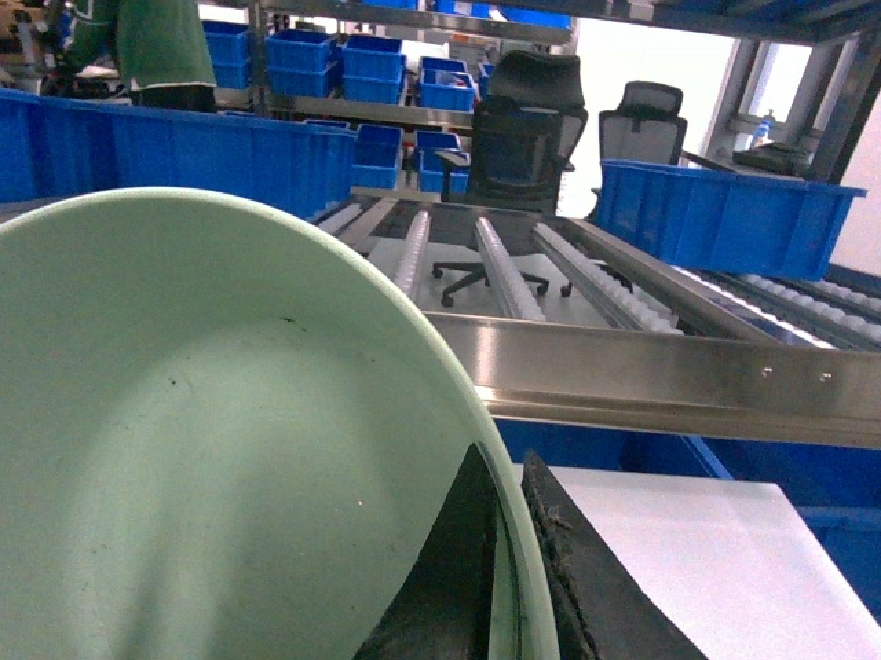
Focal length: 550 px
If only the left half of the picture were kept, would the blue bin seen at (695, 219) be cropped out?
yes
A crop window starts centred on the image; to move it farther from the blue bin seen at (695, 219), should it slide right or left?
left
